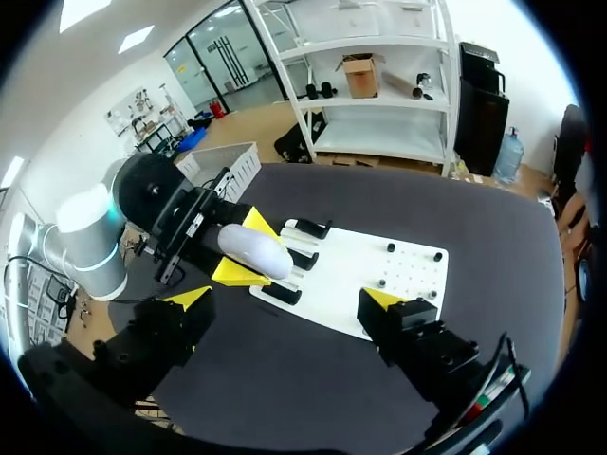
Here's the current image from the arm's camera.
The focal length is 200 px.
<question>What's the spatial distance between the case near (254,250) and the surface at (238,110)?</question>
<answer>~4.56 meters</answer>
<question>Which of the case near (254,250) and the surface at (202,106) is at the front, depth-wise?</question>
<answer>the case near (254,250)</answer>
<question>I'd like to know which is nearer the camera: the surface at (199,234) or the surface at (437,119).</question>
<answer>the surface at (199,234)</answer>
<question>If I'm looking through this camera, how far away is the surface at (239,68)?</question>
<answer>~2.90 meters</answer>
<question>Verify: the surface at (238,110) has smaller depth from the camera than the surface at (238,132). (Y/N)</question>
<answer>N</answer>
<question>depth of the surface at (290,63)</question>
<answer>~2.53 meters</answer>
<question>For the log: distance between the surface at (199,234) and the surface at (238,132)?</question>
<answer>~3.14 meters</answer>
<question>Say how far the surface at (202,106) is from the surface at (290,63).</question>
<answer>~2.60 meters</answer>
